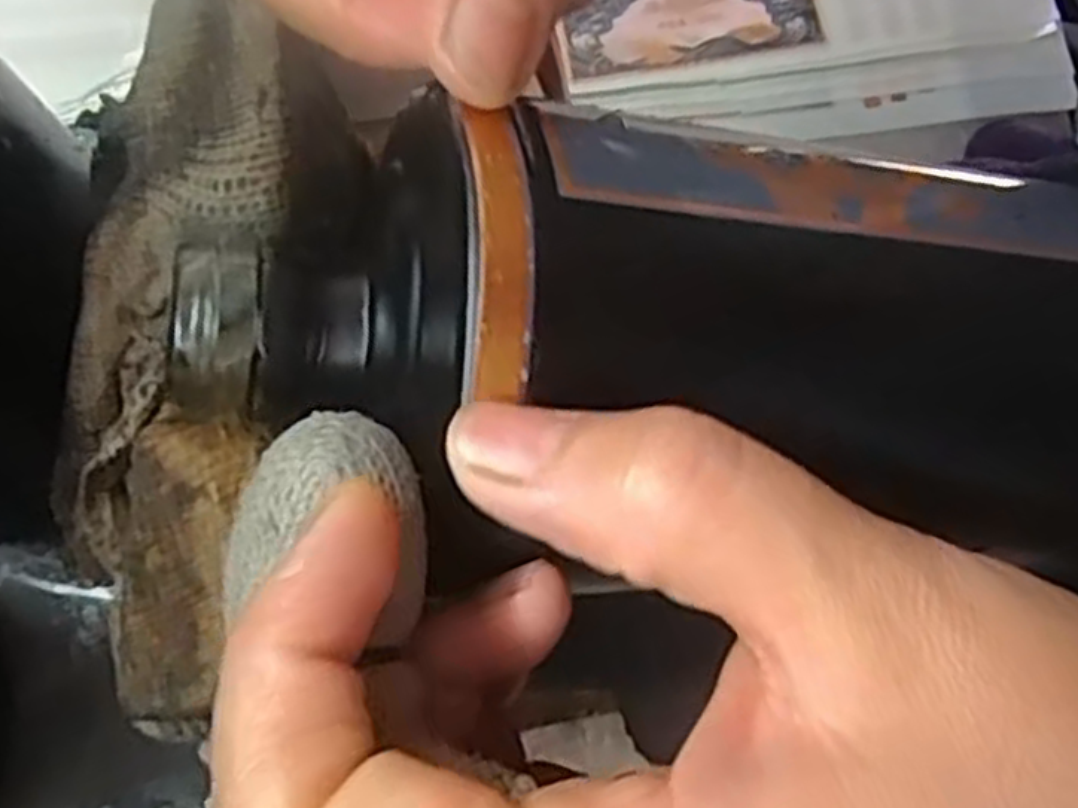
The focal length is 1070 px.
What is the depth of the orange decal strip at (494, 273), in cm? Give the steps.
Opposite edges: (500, 109), (504, 403)
Physical size ≈ 3.8 cm
Apparent size = sqrt((504 - 500)^2 + (403 - 109)^2) = 294 px
Depth = focal length * physical size / apparent size = 1070 * 3.8 / 294 = 13.8 cm
